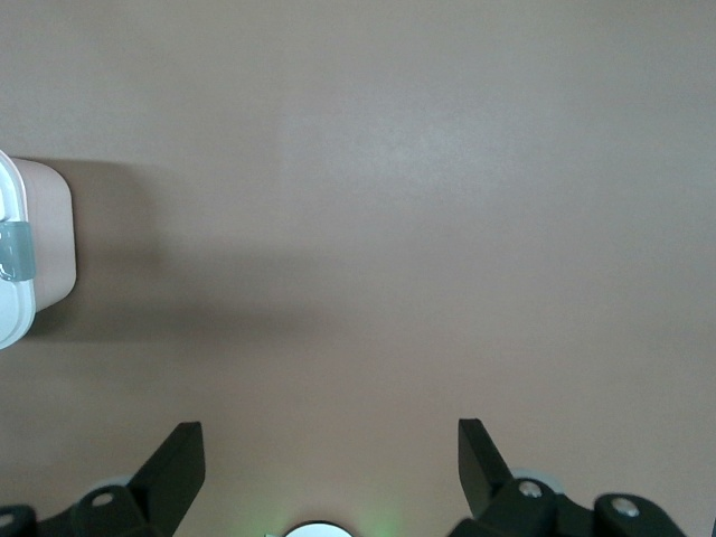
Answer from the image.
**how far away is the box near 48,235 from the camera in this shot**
50.2 centimeters

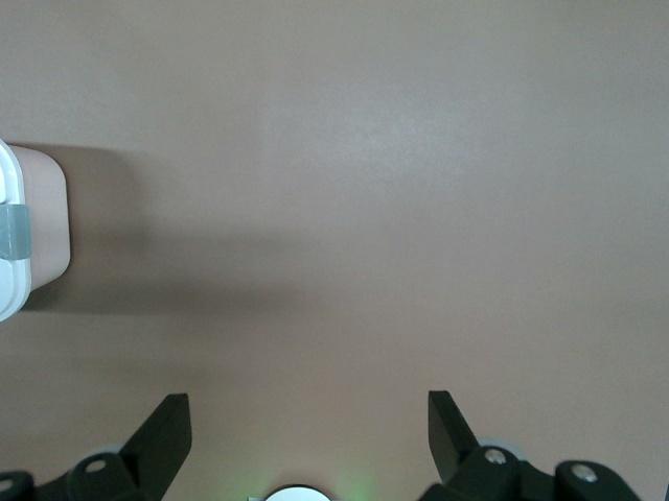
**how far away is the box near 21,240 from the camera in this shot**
45.6 centimeters

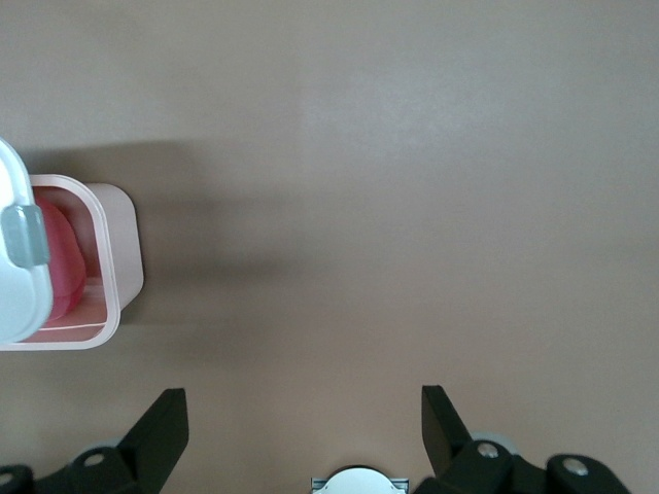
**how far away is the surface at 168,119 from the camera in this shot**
60.1 centimeters

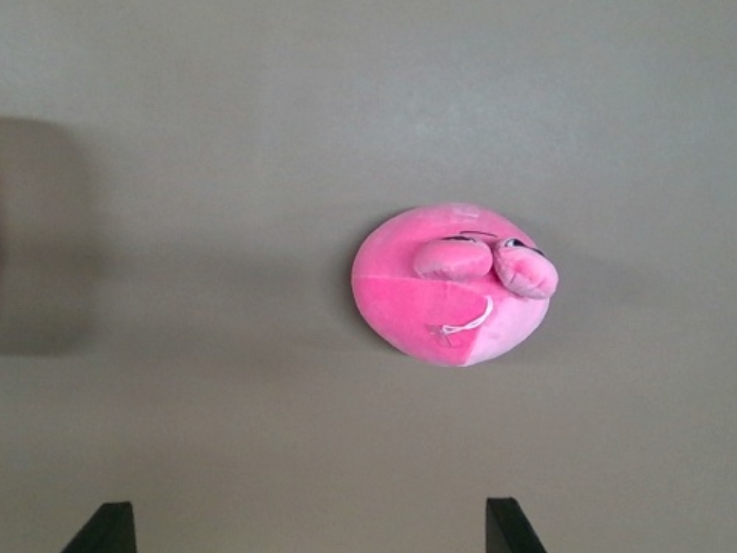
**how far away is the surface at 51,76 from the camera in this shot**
60.3 centimeters

